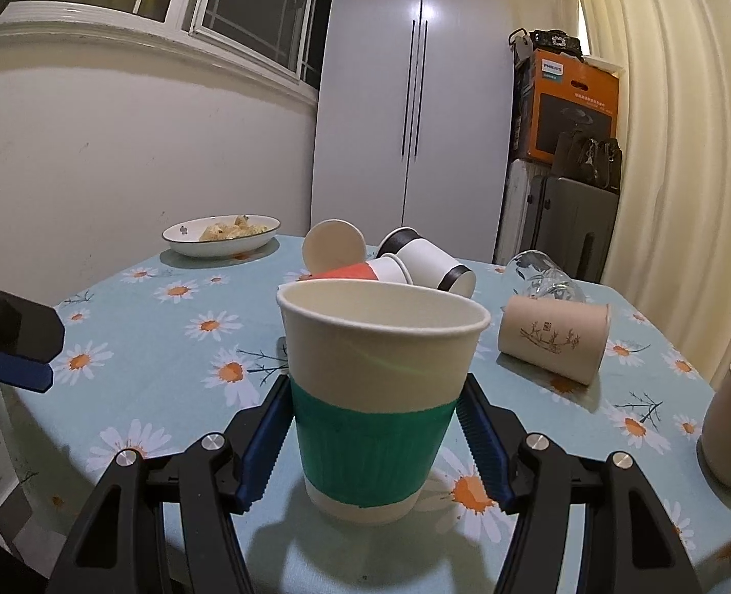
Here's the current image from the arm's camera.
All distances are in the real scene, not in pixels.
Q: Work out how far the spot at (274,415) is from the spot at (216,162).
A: Approximately 1038 millimeters.
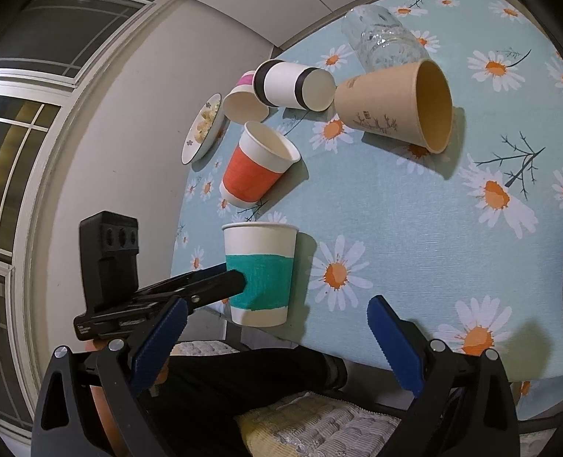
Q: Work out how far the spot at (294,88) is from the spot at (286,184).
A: Approximately 115 millimeters.
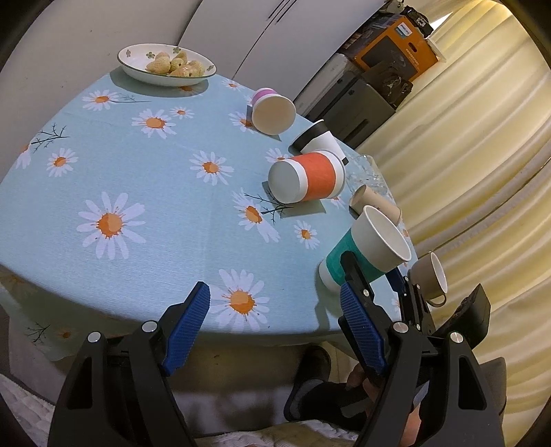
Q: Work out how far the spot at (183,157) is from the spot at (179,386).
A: Approximately 532 millimeters.
